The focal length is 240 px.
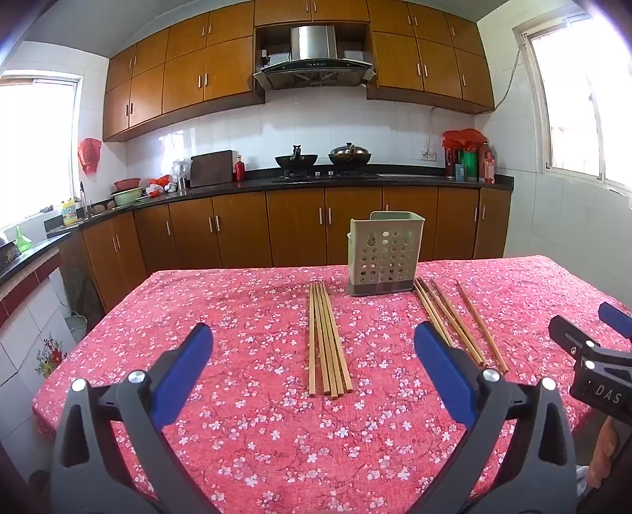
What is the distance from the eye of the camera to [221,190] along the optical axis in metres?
1.492

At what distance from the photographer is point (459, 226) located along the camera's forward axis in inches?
61.17

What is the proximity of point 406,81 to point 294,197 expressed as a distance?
124.4cm

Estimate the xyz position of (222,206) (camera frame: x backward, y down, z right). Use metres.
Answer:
(-1.515, -0.346, -0.617)

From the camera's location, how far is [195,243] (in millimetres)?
1609

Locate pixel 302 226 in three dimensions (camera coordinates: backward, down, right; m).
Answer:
(-1.571, -0.203, -0.078)

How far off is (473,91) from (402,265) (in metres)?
2.040

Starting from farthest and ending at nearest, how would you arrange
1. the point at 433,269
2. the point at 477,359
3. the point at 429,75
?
the point at 429,75 → the point at 433,269 → the point at 477,359

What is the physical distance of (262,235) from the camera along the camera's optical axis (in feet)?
5.219

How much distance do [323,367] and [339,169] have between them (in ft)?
5.318

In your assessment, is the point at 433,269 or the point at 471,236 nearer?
the point at 433,269

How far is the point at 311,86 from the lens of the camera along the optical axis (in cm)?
166.3

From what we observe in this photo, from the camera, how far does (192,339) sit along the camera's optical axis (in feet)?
0.301

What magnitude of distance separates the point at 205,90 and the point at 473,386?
2063mm

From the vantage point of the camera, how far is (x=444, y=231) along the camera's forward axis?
5.153 feet

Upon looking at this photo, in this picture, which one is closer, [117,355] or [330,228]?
[117,355]

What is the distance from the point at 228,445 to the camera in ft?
0.556
